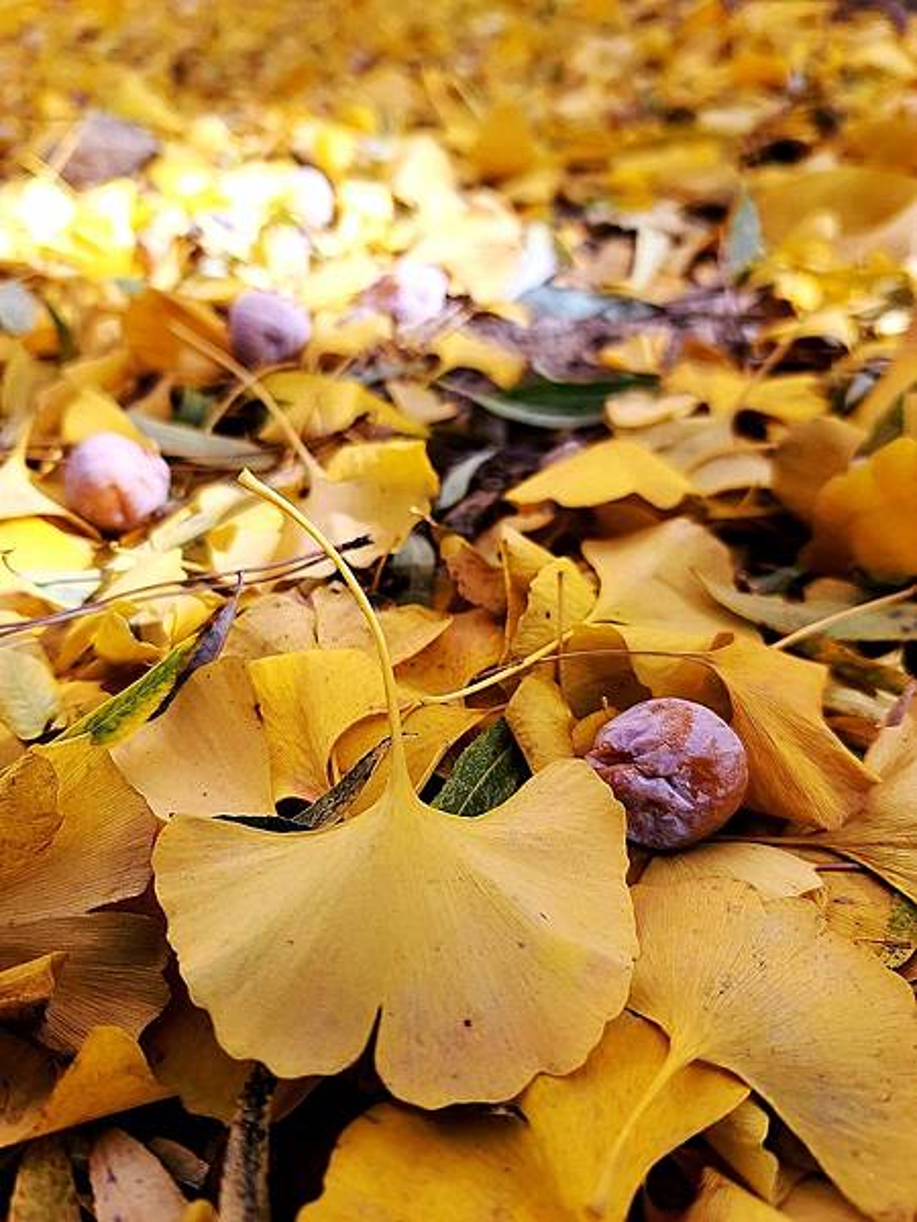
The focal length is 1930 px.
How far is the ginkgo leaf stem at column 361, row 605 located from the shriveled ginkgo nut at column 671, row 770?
About 5.3 centimeters
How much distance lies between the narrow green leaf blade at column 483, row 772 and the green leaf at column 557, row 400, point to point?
About 14.5 centimeters
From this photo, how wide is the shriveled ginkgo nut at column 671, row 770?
About 2.3 centimeters
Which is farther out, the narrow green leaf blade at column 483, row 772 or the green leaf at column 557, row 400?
The green leaf
